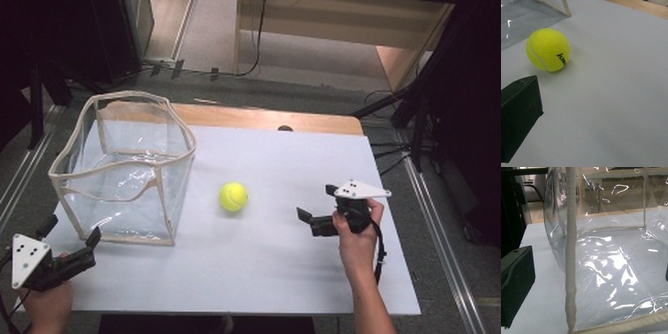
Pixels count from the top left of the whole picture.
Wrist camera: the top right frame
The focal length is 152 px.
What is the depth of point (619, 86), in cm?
23.2
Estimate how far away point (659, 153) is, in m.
0.170
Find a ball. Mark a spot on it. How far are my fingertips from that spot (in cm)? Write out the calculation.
Where the fingertips would meet: at (615, 92), depth ≈ 11.2 cm
Ball: at (548, 49), depth ≈ 21.1 cm
Ahead = object depth - fingertip depth = 21.1 - 11.2 = 9.9 cm
Right of the fingertips ≈ -8.6 cm
Down from the fingertips ≈ -5.4 cm
Total distance = √(ahead² + right² + down²) = √(9.9² + (-8.6)² + (-5.4)²) = 14.2 cm
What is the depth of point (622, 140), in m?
0.181
